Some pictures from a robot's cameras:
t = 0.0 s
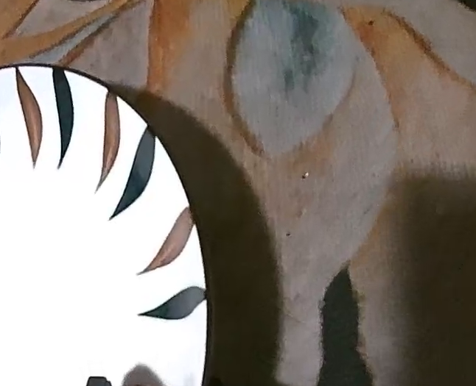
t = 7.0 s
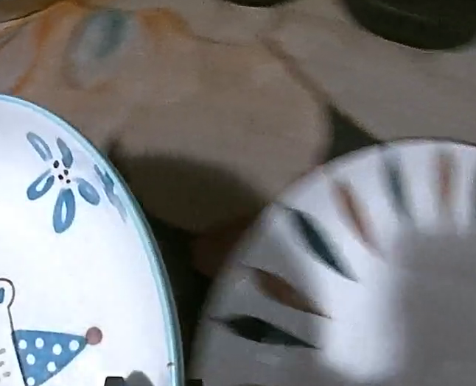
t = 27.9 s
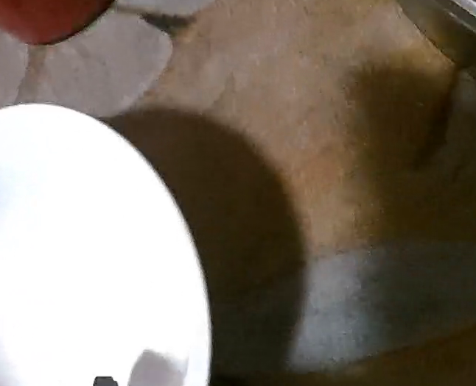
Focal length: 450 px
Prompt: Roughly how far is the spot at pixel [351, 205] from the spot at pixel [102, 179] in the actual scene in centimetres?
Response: 6.8

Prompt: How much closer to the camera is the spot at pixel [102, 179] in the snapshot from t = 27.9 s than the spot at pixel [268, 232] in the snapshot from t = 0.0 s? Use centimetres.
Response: 2.5

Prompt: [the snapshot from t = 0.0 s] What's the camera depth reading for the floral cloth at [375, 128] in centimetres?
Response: 14.3

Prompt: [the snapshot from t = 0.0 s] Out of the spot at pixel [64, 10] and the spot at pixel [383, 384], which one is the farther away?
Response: spot at pixel [64, 10]

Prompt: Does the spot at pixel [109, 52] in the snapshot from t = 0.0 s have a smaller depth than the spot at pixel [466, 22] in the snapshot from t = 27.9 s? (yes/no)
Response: No

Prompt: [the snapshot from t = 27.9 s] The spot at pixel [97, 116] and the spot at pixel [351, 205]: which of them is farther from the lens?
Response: spot at pixel [97, 116]

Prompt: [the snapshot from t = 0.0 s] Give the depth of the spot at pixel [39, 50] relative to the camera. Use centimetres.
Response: 19.8

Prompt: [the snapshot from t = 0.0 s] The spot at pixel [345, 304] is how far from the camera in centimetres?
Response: 12.6

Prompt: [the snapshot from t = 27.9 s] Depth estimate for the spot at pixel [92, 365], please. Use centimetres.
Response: 12.0

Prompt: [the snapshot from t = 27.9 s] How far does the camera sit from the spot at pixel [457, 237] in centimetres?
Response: 11.4

